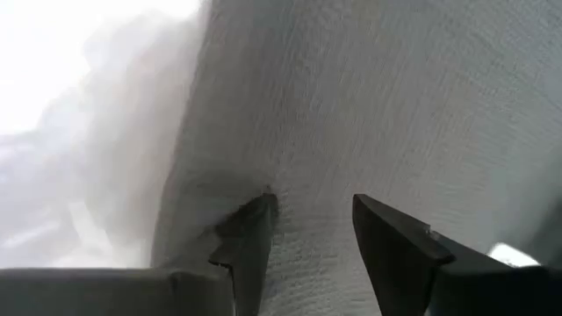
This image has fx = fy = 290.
The distance from the surface at (266, 219) to the surface at (527, 87) is 162mm.
In camera coordinates, the surface at (527, 87) has a depth of 153mm.
The depth of the surface at (527, 209) is 203mm.
